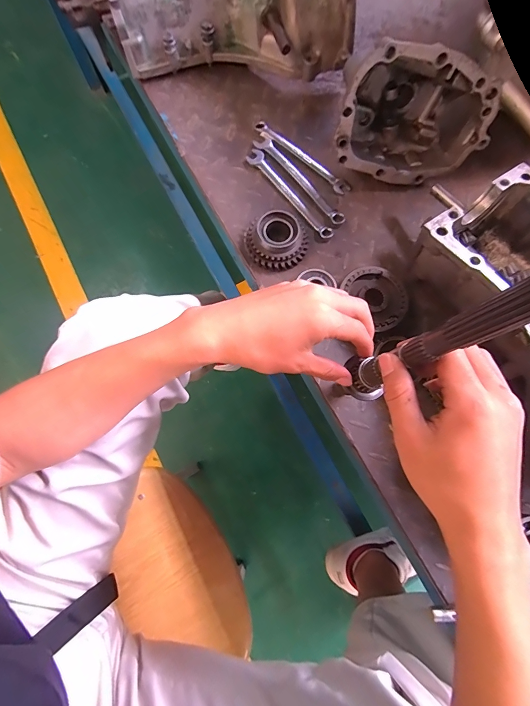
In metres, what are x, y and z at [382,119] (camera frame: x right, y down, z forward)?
(0.145, -0.289, 0.437)

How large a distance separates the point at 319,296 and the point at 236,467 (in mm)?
812

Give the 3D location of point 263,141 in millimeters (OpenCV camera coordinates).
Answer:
(-2, -279, 467)

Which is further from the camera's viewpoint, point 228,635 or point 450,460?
point 228,635

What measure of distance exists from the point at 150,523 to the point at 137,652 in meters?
0.17

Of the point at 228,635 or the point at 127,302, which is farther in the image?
the point at 228,635

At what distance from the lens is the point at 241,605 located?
0.56 metres

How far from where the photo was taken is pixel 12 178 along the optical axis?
1257mm

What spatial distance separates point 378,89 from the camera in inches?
16.39

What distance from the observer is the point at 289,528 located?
97.4cm

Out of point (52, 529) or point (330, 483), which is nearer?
point (52, 529)

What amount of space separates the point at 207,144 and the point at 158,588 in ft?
2.20

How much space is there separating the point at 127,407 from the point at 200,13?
1.646ft

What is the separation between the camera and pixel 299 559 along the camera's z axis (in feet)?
3.08

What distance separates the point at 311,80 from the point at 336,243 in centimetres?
24.0

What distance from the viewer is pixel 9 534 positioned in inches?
14.93

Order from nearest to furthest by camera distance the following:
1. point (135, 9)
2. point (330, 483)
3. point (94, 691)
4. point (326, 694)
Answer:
point (326, 694)
point (94, 691)
point (135, 9)
point (330, 483)

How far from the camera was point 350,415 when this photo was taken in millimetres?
388

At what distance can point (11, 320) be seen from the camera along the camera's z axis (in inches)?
44.95

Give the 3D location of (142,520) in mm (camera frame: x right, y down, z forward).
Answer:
(-204, 278, 587)

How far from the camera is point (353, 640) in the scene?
0.44 metres

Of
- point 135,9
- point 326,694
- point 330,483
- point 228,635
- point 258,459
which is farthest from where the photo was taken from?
point 258,459

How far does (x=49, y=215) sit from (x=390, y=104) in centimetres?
118.7
